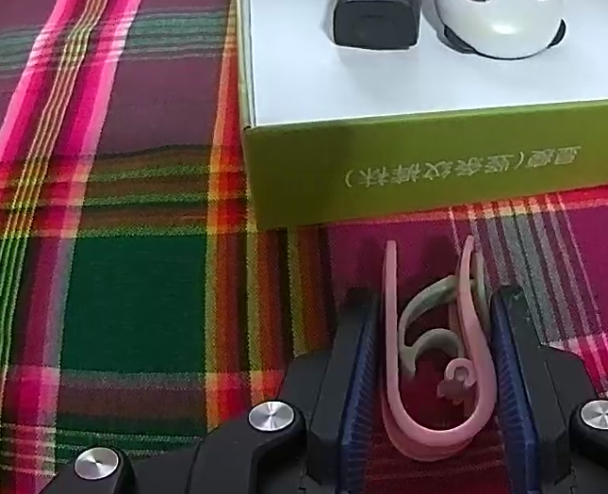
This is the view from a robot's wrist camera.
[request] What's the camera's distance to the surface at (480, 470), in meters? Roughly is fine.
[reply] 0.11 metres
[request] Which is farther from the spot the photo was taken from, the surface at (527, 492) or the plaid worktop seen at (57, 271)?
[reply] The plaid worktop seen at (57, 271)
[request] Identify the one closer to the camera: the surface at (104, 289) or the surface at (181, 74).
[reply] The surface at (104, 289)
